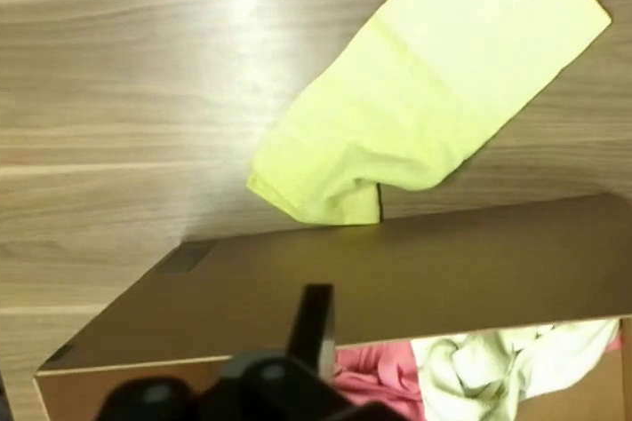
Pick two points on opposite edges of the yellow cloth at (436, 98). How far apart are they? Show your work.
Physical size ≈ 15.7 cm
Edge pixels: (364, 26), (482, 144)
Apparent size = √((482 − 364)² + (144 − 26)²) = 167 px
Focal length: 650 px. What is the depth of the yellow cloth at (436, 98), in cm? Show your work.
Depth = focal length × physical size ÷ apparent size = 650 × 15.7 ÷ 167 = 61.1 cm
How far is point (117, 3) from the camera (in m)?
0.635
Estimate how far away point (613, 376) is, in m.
0.692
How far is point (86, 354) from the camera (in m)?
0.469
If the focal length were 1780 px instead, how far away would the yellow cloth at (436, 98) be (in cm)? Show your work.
Depth = focal length × physical size ÷ apparent size = 1780 × 15.7 ÷ 167 = 167.3 cm
